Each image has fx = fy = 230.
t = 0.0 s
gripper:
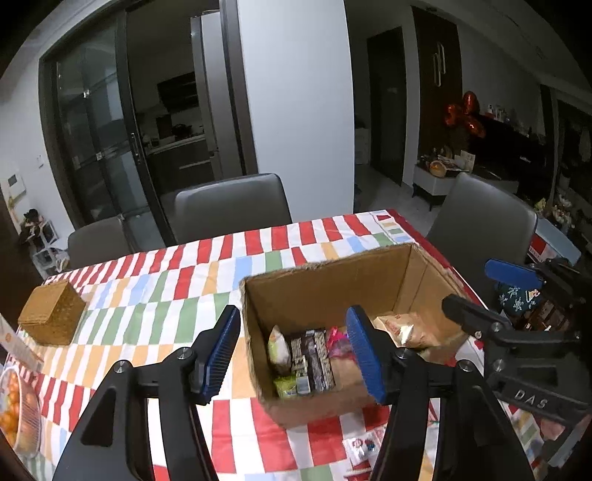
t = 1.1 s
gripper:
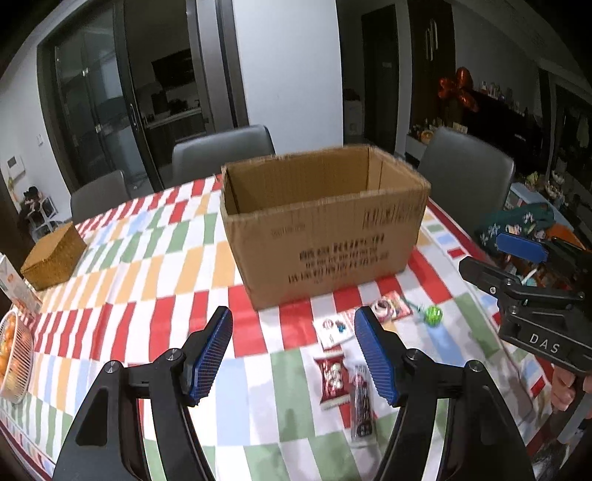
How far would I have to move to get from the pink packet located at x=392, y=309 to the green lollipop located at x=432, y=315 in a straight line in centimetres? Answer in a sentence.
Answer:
The segment joining the pink packet located at x=392, y=309 and the green lollipop located at x=432, y=315 has a length of 5.5cm.
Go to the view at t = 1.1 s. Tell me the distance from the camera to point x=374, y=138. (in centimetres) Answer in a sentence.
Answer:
The distance between the camera and point x=374, y=138 comes out to 294.0cm.
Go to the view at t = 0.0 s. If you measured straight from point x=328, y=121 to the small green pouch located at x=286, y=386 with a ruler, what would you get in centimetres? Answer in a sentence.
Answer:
The real-world distance between point x=328, y=121 and the small green pouch located at x=286, y=386 is approximately 128.3cm.
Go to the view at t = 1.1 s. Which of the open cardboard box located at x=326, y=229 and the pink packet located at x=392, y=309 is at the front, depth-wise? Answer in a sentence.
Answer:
Comparing the open cardboard box located at x=326, y=229 and the pink packet located at x=392, y=309, the smaller distance from the camera belongs to the open cardboard box.
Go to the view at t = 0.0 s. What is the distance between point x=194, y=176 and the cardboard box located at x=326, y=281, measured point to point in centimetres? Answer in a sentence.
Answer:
In the real scene, point x=194, y=176 and the cardboard box located at x=326, y=281 are separated by 330.1cm, point to point.
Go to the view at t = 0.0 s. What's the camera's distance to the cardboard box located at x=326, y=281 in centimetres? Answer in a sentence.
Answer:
The cardboard box located at x=326, y=281 is at a depth of 27.7cm.
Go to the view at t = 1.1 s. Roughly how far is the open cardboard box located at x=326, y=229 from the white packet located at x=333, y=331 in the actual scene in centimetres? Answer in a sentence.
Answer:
From the open cardboard box located at x=326, y=229 to the white packet located at x=333, y=331 it is 12.4cm.
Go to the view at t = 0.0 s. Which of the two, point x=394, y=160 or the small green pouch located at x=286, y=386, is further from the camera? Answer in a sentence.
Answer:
Between point x=394, y=160 and the small green pouch located at x=286, y=386, the greater distance from the camera belongs to point x=394, y=160.
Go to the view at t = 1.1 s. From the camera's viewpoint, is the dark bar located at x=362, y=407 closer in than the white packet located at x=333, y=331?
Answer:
Yes
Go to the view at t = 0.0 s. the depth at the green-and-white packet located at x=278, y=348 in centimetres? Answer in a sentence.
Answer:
The green-and-white packet located at x=278, y=348 lies at roughly 28.1cm from the camera.
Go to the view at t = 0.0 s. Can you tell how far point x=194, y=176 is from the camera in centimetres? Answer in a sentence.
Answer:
The image puts point x=194, y=176 at a depth of 299.1cm.
